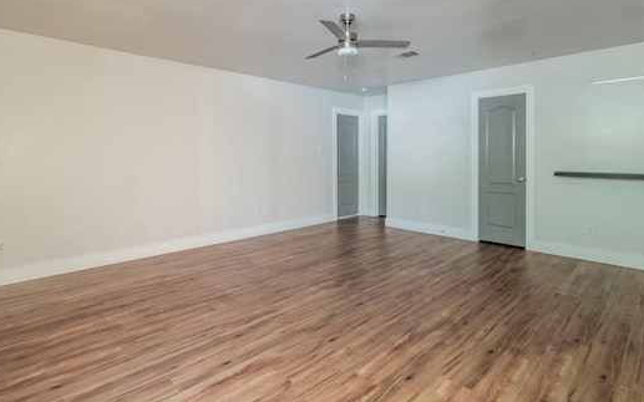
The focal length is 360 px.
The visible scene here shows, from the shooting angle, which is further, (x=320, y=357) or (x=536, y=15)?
(x=536, y=15)

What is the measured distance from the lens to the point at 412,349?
259 cm

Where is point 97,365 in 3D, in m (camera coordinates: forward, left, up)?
(2.43, 1.48, -1.08)

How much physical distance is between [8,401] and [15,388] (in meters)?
0.12

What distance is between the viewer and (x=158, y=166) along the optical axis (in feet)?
16.3

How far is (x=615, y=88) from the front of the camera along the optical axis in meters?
4.39

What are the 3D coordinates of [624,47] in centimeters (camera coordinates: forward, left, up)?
(428, -368, 187)

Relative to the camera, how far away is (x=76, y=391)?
2.17 meters

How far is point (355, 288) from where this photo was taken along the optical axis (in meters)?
3.76

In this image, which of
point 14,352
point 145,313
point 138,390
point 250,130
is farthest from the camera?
point 250,130

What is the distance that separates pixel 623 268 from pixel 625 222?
565 mm

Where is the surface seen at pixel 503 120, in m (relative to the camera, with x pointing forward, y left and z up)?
(5.37, -2.75, 1.23)

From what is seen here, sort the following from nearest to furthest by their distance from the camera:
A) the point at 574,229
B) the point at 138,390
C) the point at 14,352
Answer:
the point at 138,390
the point at 14,352
the point at 574,229

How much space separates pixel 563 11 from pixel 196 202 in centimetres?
498

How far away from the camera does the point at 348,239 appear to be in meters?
5.92

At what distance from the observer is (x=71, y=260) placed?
4330 mm

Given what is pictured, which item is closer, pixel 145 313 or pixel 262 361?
pixel 262 361

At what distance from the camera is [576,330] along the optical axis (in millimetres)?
2869

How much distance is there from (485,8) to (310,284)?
3148mm

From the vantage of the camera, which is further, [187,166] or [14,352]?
[187,166]

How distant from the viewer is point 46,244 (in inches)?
164

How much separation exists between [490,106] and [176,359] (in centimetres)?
531

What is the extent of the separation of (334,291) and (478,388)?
1.71 m
